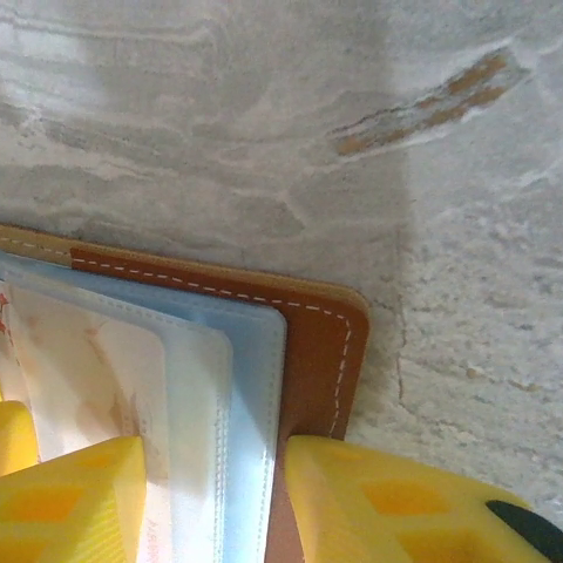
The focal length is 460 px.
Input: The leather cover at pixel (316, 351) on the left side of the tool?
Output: no
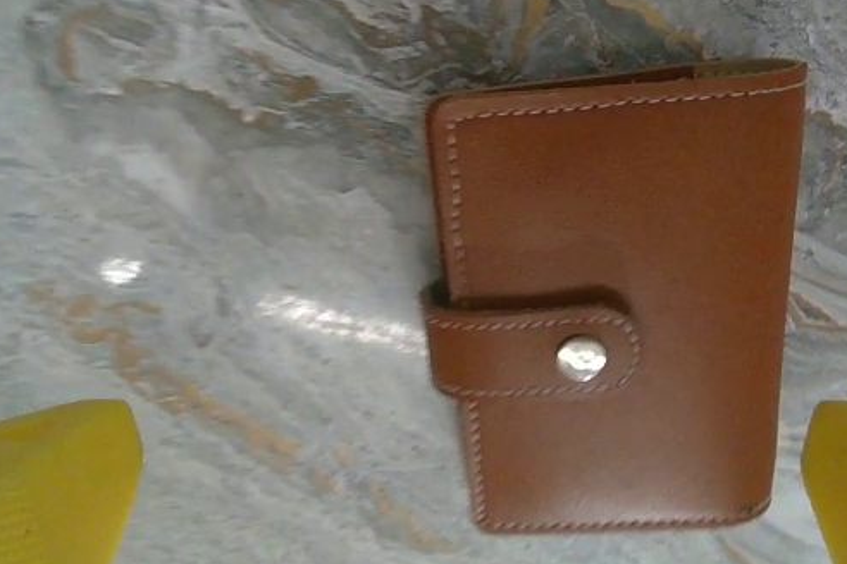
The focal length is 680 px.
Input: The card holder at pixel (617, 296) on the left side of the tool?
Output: no
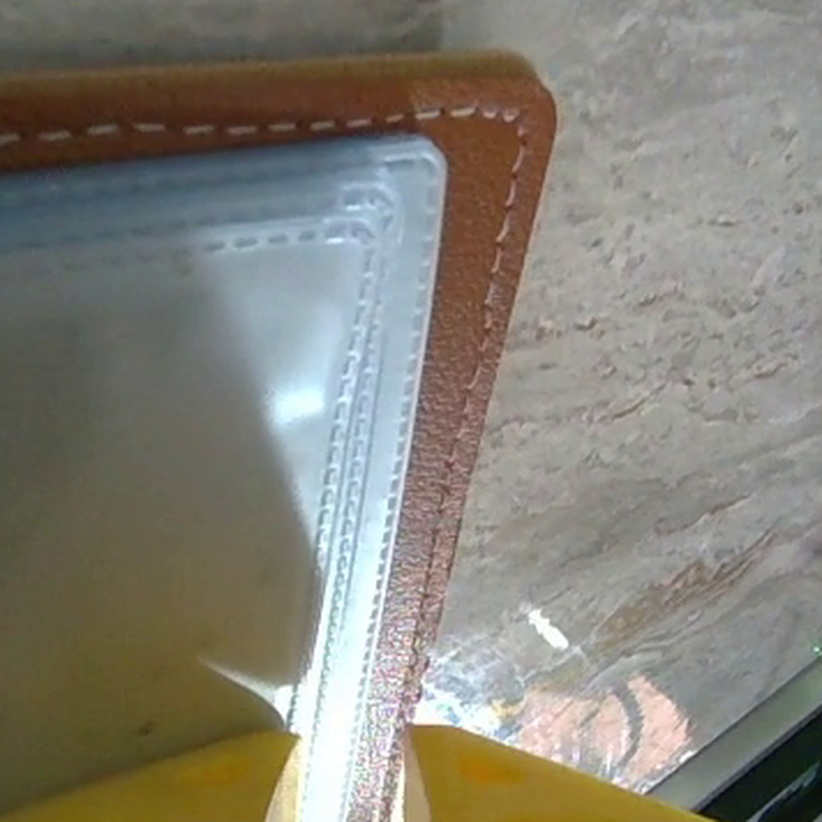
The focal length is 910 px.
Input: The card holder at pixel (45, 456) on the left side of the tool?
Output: yes
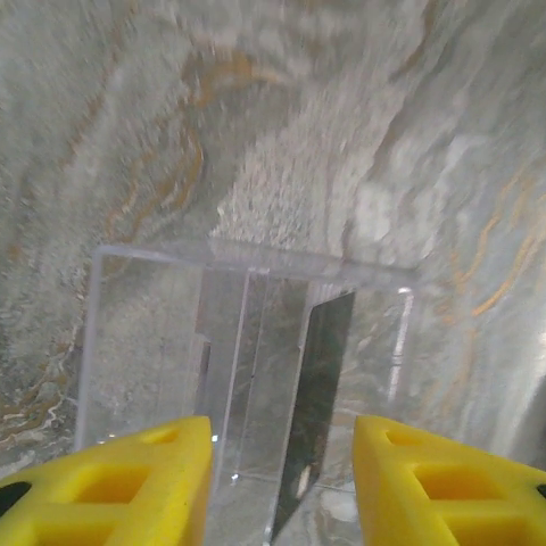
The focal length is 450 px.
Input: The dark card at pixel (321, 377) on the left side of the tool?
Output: no
